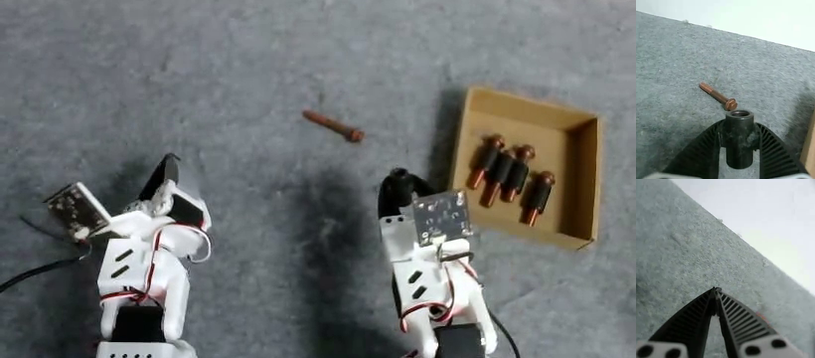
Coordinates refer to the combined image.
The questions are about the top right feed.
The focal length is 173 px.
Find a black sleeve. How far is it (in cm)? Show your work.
Pixel: (739, 139)
Opposite edges: (739, 110), (739, 169)
Size in pixels = 169 − 110 = 59 px
Real size ≈ 3.8 cm
Depth = focal length × real size ÷ size in pixels = 173 × 3.8 ÷ 59 = 11.1 cm
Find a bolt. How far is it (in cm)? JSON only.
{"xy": [718, 96], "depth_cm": 25.6}
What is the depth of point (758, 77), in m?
0.319
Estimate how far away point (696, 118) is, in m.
0.231
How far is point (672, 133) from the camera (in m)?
0.211
